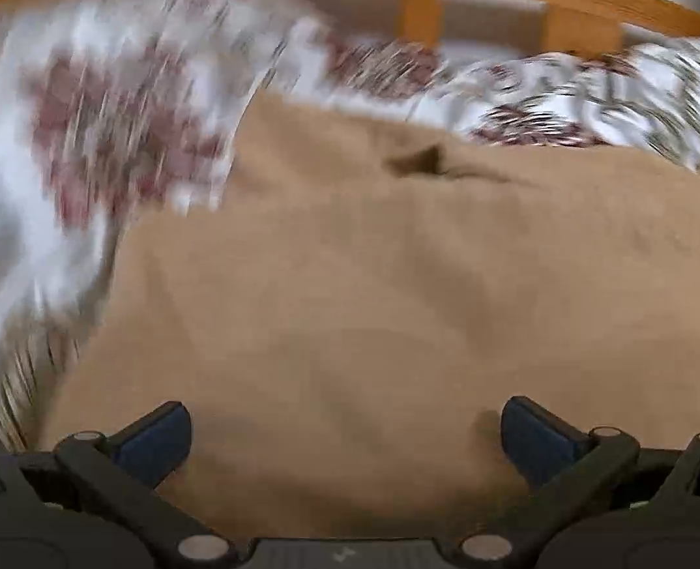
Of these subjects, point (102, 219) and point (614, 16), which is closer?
point (102, 219)

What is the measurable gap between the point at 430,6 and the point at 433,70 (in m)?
0.099

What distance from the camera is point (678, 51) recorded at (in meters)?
0.454

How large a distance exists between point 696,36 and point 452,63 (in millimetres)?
408

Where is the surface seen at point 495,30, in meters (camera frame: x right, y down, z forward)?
(0.179, -0.312, 0.522)

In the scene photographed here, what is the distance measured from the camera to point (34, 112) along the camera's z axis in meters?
0.242

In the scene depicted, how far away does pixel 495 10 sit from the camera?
50.4 cm

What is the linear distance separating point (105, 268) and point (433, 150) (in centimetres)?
19.3

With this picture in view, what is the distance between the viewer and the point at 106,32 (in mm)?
318

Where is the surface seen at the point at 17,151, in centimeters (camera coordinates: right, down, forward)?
(-19.2, -7.8, 22.6)

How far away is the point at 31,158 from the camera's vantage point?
230 mm

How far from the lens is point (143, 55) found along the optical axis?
0.328 meters

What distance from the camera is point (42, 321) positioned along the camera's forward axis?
185 millimetres

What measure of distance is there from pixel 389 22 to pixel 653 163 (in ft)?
1.143

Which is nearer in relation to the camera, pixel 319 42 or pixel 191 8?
pixel 191 8

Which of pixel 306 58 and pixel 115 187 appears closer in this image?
pixel 115 187

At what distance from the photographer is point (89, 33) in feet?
1.009

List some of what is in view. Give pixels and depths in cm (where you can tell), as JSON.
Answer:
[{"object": "tan garment", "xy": [439, 295]}, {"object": "floral bedspread", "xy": [15, 204], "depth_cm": 21.2}]
